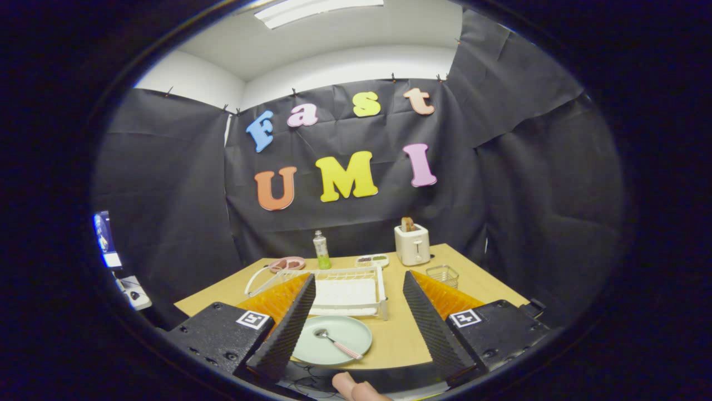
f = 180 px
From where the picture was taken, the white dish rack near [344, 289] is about 557 mm away.
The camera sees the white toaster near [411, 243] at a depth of 704 mm.
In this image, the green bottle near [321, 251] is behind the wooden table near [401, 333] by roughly 526 mm.
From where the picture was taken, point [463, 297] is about 86 mm away.
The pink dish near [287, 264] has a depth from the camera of 814 mm.
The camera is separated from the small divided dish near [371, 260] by 834 mm.
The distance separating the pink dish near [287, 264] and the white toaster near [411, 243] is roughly 617 mm.
